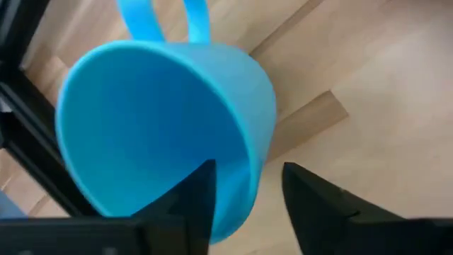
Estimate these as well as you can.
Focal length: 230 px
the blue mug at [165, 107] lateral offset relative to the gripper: left 50 millimeters
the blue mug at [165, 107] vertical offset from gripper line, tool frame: up 19 millimeters
